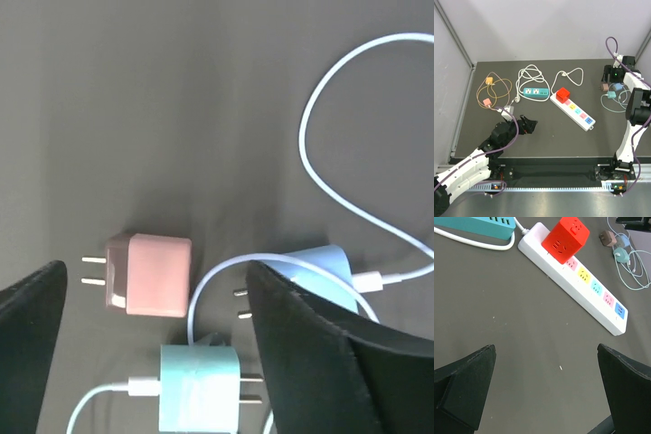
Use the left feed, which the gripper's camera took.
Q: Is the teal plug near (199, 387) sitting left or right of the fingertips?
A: right
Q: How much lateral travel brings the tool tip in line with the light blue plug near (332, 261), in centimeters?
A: Best guess: 8.6 cm to the right.
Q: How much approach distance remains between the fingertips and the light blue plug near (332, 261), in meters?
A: Roughly 0.015 m.
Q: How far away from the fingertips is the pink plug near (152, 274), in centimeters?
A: Estimated at 3.7 cm.
